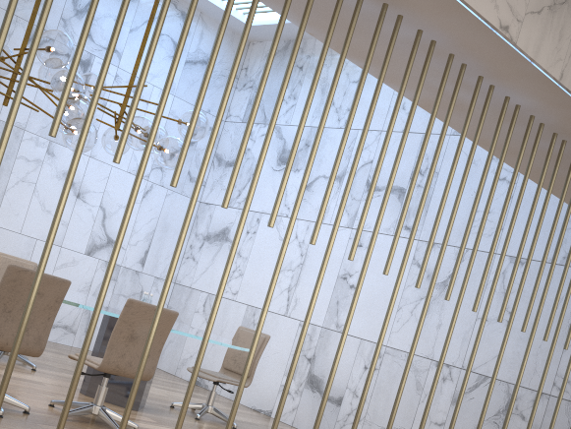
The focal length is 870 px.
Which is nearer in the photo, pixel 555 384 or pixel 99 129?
pixel 555 384

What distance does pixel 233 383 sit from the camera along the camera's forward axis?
8.62m

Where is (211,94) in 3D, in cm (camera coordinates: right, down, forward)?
(-108, -173, 1275)

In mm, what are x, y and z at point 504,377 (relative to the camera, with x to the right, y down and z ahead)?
(2174, 1622, 8762)

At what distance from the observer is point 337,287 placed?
1056cm

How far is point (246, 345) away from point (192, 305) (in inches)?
157

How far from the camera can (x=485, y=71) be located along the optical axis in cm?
408

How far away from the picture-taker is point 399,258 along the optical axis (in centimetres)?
1008

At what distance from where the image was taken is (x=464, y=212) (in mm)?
9683

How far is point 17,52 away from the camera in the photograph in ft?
34.8

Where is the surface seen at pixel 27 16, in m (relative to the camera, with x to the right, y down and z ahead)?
(-3.16, -2.42, 10.63)

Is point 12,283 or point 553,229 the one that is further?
point 12,283

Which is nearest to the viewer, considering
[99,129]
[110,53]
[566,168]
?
[110,53]

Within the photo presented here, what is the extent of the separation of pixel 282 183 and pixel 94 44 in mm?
8709

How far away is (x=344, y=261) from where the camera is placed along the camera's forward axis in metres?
10.6

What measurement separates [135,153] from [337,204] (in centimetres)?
297

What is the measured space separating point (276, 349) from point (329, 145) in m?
2.71

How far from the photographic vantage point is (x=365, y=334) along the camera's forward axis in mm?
10076

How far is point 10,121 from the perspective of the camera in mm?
2464

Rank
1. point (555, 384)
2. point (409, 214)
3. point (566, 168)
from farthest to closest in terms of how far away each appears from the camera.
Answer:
point (409, 214)
point (555, 384)
point (566, 168)

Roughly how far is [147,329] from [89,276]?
5.51 m

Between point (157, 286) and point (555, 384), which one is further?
point (157, 286)

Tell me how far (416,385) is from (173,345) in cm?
417
